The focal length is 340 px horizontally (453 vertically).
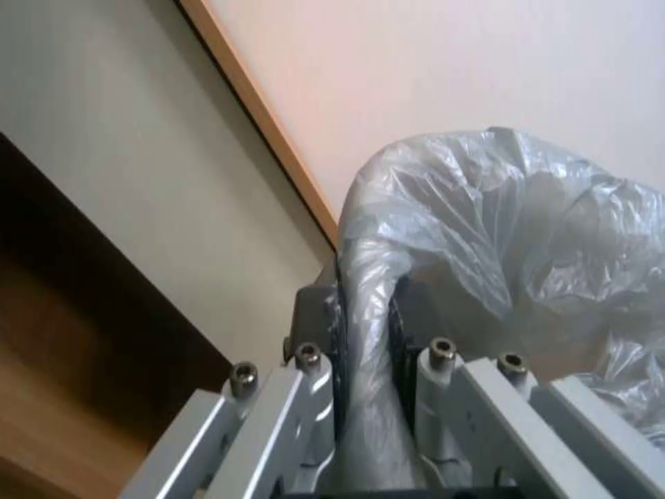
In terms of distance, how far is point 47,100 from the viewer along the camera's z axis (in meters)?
0.253

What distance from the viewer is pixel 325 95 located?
0.421 meters

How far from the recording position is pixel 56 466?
38.1cm

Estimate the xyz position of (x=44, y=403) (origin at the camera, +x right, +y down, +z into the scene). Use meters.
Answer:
(-0.345, 0.134, 0.404)

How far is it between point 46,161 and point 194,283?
13.8 cm

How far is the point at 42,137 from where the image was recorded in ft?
0.852

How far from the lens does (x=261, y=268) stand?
1.149 ft

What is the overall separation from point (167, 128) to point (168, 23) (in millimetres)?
61

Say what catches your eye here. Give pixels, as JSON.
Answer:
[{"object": "grey film", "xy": [368, 361]}]

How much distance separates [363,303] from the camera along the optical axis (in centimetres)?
12.1

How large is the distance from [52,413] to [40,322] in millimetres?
104

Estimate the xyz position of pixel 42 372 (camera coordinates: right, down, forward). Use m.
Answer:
(-0.363, 0.111, 0.423)

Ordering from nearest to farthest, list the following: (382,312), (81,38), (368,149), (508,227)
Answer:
(382,312) → (508,227) → (81,38) → (368,149)

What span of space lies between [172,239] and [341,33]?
10.10 inches

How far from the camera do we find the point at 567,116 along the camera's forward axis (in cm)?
51.5

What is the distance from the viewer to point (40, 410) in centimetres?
39.7

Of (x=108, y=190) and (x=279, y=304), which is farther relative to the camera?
(x=279, y=304)

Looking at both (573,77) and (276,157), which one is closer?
(276,157)
